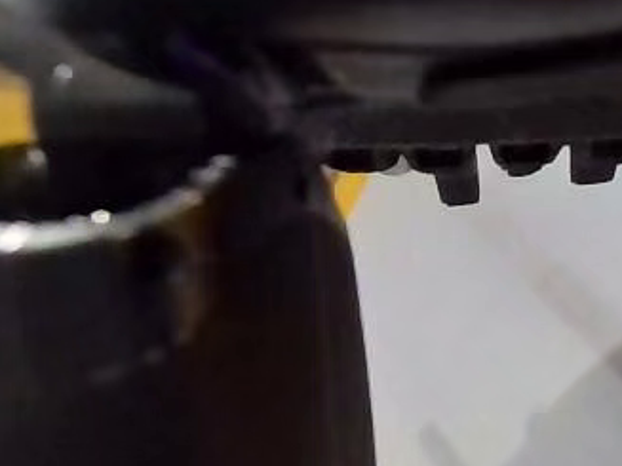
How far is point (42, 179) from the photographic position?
5.0 centimetres

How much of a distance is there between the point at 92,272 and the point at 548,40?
0.046 meters

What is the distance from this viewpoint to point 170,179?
0.159 feet

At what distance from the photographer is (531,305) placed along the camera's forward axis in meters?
0.883

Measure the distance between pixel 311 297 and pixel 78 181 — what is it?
21 millimetres

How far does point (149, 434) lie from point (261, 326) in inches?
0.44

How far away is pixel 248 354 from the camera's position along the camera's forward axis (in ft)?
0.147

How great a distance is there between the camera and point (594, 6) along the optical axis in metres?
0.051

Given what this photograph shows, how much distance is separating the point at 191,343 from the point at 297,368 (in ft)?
0.038

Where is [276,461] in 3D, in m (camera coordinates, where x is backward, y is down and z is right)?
(-0.045, 0.018, -0.003)

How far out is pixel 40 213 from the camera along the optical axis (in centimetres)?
4.8

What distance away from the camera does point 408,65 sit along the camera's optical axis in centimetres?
6.1

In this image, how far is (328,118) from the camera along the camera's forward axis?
0.069 meters

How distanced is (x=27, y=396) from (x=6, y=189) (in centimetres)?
1.7

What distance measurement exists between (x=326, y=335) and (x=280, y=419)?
0.011m

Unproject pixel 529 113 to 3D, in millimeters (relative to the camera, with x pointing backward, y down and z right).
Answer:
(-72, -16, 28)

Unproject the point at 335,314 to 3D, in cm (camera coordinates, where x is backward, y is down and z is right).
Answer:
(-6.2, 0.9, 0.3)

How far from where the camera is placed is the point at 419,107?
0.070m
